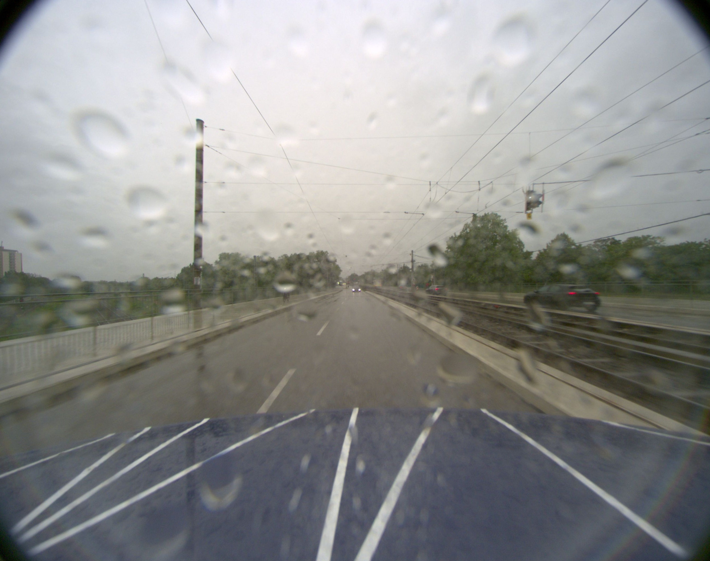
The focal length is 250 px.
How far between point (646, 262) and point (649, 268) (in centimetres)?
277

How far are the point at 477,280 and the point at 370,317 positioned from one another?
3503 cm

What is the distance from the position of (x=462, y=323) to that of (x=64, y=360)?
11112 mm

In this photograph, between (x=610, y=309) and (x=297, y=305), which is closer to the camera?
(x=610, y=309)

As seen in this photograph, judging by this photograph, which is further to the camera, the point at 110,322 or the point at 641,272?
the point at 641,272

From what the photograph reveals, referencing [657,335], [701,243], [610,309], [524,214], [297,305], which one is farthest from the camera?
[701,243]

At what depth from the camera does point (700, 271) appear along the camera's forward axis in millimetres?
50780

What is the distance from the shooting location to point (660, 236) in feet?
210

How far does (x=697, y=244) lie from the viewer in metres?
60.9

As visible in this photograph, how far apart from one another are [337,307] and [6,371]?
13695 mm

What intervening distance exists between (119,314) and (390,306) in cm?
1295

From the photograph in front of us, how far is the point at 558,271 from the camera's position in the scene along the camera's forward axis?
1956 inches

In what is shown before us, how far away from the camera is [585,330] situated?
819 cm

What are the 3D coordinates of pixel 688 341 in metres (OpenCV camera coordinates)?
(8.04, 1.41, 6.03)

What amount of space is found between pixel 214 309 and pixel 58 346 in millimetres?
9264

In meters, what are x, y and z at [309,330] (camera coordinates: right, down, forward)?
(-1.70, 1.73, 9.12)

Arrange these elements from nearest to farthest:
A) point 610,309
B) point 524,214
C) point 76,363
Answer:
point 76,363
point 610,309
point 524,214

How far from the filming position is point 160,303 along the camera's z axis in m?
11.7

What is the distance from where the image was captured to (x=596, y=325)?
27.4 feet

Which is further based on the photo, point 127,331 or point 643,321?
point 643,321

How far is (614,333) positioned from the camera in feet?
25.0

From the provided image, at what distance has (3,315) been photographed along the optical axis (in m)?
6.47

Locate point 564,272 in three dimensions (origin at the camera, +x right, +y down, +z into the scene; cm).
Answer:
(4055, -207, 4865)
